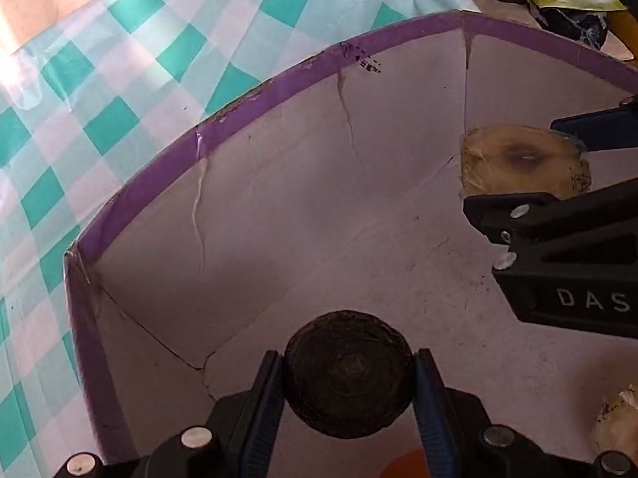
[request] Width across the dark round fruit at column 346, row 363, please. In centimetres, please. A rough figure will do. Leave out the unit.
[reply] 4
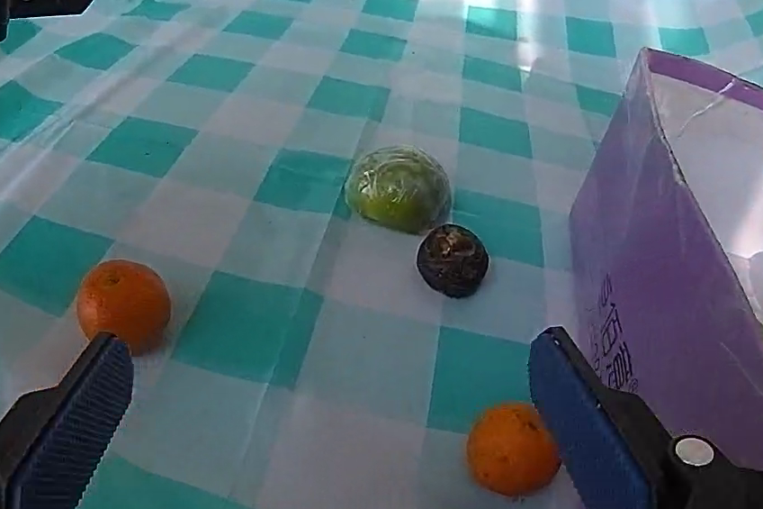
[request] Width across the dark brown wrinkled fruit at column 451, row 253, please. In centimetres, please. A rough figure will do. Leave out the unit.
[reply] 4
